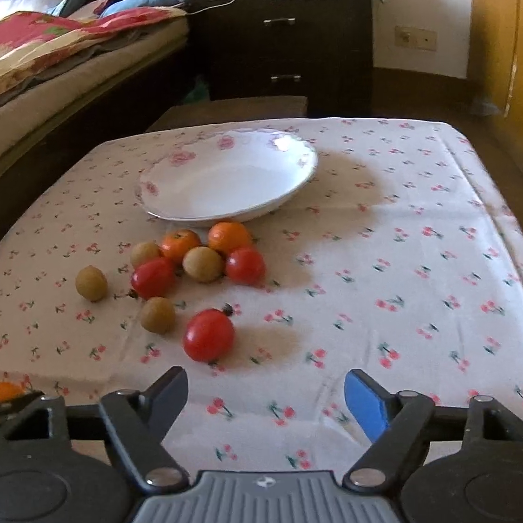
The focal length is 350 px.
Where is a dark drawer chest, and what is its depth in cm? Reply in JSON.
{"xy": [289, 36], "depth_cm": 83.3}
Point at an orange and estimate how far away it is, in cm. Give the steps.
Pixel: (177, 242)
Edges: (165, 257), (192, 231)
Size in pixels = √((192 − 165)² + (257 − 231)²) = 37 px
True size ≈ 3.1 cm
Distance from the camera = focal length × true size ÷ size in pixels = 350 × 3.1 ÷ 37 = 29.3 cm
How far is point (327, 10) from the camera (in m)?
0.746
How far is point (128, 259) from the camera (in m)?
0.300
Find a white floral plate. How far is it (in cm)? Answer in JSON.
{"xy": [232, 175], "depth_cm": 36.2}
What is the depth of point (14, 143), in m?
0.378
